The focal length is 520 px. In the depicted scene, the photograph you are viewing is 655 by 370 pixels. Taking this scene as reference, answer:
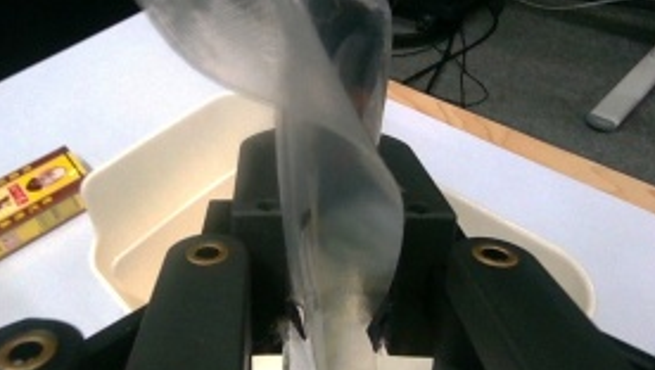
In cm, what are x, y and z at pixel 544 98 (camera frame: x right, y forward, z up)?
(59.2, 147.8, 24.1)

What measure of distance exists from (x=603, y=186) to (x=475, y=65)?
50.13 inches

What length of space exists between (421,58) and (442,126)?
1.28 m

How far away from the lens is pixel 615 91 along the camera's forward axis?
1.42 metres

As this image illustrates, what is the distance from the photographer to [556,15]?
177.4 centimetres

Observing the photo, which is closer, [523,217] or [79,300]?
[79,300]

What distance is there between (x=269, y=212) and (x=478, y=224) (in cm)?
19.7

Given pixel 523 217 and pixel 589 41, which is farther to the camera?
pixel 589 41

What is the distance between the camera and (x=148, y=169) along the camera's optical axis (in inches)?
12.02

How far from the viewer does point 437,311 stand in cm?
8.1

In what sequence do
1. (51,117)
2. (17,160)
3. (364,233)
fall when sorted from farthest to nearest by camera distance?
1. (51,117)
2. (17,160)
3. (364,233)

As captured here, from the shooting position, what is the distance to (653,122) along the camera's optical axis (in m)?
1.39

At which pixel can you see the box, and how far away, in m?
(3, 214), 0.354 m

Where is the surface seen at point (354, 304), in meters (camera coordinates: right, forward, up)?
(0.004, 0.084, -0.019)

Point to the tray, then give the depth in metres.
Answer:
[160,188], 0.317 metres

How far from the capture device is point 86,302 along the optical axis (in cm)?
32.8

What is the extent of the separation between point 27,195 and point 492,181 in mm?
345

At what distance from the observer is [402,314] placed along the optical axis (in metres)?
0.09

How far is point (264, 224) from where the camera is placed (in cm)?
7.8
